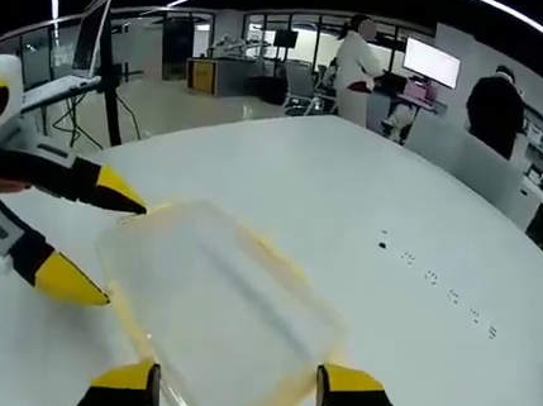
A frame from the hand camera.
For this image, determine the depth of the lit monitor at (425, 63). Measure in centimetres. about 193.6 centimetres
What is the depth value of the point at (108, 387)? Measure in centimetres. about 6.3 centimetres
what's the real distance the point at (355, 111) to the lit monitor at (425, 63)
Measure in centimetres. about 99.5 centimetres
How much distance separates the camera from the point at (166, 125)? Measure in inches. about 103.5 inches
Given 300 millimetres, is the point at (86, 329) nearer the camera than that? yes
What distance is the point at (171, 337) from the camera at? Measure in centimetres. about 16.8 centimetres
